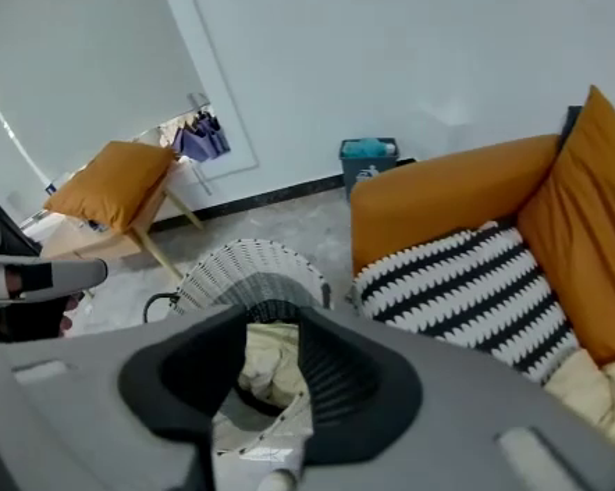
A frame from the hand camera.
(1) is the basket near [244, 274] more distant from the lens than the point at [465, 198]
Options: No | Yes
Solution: Yes
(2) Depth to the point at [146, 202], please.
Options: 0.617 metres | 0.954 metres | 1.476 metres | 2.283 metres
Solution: 0.617 metres
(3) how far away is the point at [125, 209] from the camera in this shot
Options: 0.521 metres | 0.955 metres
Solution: 0.521 metres
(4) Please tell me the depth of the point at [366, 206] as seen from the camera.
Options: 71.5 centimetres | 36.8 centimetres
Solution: 36.8 centimetres
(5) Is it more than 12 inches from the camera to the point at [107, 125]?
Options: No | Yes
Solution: Yes
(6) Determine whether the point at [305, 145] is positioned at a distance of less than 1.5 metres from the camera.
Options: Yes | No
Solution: Yes
